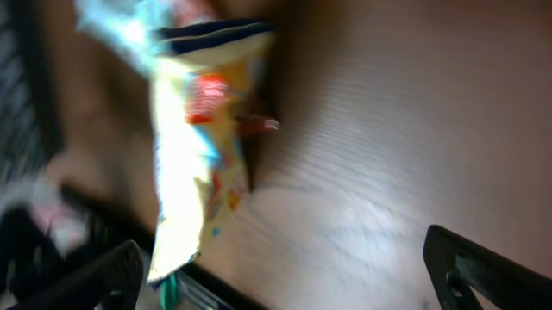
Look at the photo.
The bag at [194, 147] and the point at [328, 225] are 14.5 centimeters apart.
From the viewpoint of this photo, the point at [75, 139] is 48.5 centimeters away.
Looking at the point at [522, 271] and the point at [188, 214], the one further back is the point at [188, 214].
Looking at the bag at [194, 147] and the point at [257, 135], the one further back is the point at [257, 135].
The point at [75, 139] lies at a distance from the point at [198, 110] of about 43.3 centimeters.
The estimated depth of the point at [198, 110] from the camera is 17.4 centimeters.
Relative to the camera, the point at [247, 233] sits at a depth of 32.4 centimeters.
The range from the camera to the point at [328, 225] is 25.8 centimeters.
